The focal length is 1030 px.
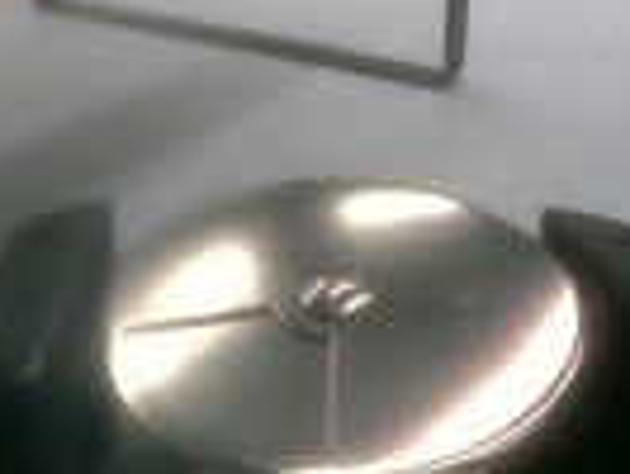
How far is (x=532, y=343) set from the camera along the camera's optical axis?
7.4 centimetres

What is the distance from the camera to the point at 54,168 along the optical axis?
327 mm

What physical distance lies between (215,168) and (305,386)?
0.858 ft

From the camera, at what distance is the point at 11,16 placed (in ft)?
1.505

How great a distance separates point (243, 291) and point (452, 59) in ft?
1.021

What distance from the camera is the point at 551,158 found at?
33.1 cm

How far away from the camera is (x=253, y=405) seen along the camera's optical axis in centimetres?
6.7

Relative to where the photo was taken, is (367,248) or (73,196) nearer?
(367,248)

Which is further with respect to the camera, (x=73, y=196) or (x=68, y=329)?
(x=73, y=196)

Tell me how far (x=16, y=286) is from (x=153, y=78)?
0.320 m

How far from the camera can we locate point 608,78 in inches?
15.20

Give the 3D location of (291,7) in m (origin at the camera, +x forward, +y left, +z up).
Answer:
(0.464, 0.012, 0.103)

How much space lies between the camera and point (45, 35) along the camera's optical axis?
437 mm

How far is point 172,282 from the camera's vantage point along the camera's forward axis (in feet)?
0.261

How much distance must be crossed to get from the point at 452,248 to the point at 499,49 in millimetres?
343

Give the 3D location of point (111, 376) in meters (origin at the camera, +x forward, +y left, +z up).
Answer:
(0.070, 0.014, -0.010)

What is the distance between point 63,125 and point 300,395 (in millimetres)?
305

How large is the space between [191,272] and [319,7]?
15.65 inches

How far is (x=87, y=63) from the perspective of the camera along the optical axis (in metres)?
0.407

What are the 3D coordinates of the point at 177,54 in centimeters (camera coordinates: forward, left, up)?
(41.6, 5.6, 7.4)
